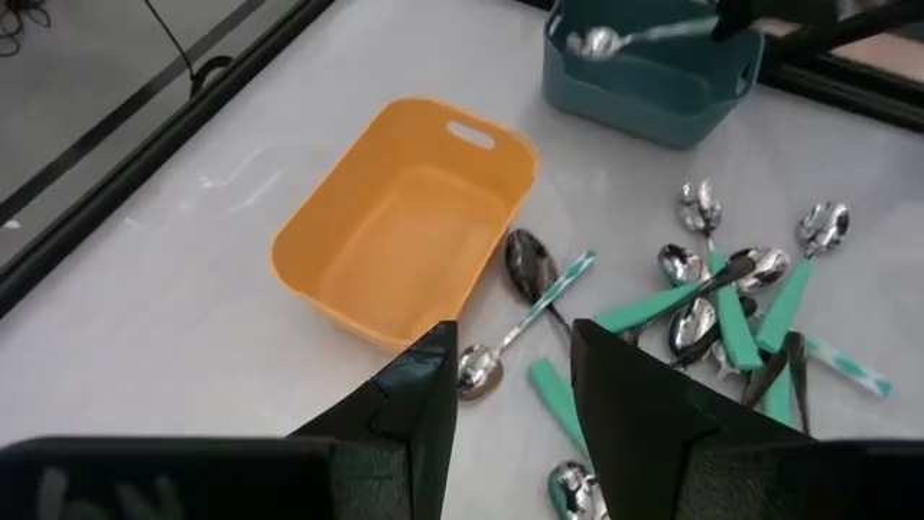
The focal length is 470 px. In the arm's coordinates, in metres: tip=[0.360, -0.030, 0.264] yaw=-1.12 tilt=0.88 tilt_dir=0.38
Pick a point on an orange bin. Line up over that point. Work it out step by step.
Orange bin: pixel (386, 243)
Where the gripper would land: (448, 475)
Gap right in the picture ≈ -0.061 m
Gap up in the picture ≈ 0.192 m
Picture right, in the arm's axes = (cos(yaw), sin(yaw)) = (cos(-1.12), sin(-1.12)) = (0.436, -0.900)
Picture up, in the arm's axes = (-sin(yaw), cos(yaw)) = (0.900, 0.436)
Move = gap right × picture right + gap up × picture up = -0.061 × (0.436, -0.900) + 0.192 × (0.900, 0.436) = (0.146, 0.139) m
Target = tip + move = (0.360, -0.030) + (0.146, 0.139) = (0.506, 0.109) m
Length of the move = √(0.146² + 0.139²) = 0.202 m
Lined up to begin with (within 0.02 m)? 0.202 ≥ 0.02, so no
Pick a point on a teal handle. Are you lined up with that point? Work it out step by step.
Teal handle: pixel (739, 344)
Where the gripper would land: (448, 475)
Gap right in the picture ≈ 0.224 m
Gap up in the picture ≈ 0.091 m
Picture right, in the arm's axes = (cos(yaw), sin(yaw)) = (cos(-1.12), sin(-1.12)) = (0.436, -0.900)
Picture up, in the arm's axes = (-sin(yaw), cos(yaw)) = (0.900, 0.436)
Move = gap right × picture right + gap up × picture up = 0.224 × (0.436, -0.900) + 0.091 × (0.900, 0.436) = (0.180, -0.162) m
Target = tip + move = (0.360, -0.030) + (0.180, -0.162) = (0.540, -0.192) m
Length of the move = √(0.180² + (-0.162)²) = 0.242 m
Lined up (within 0.02 m)? 0.242 ≥ 0.02, so no
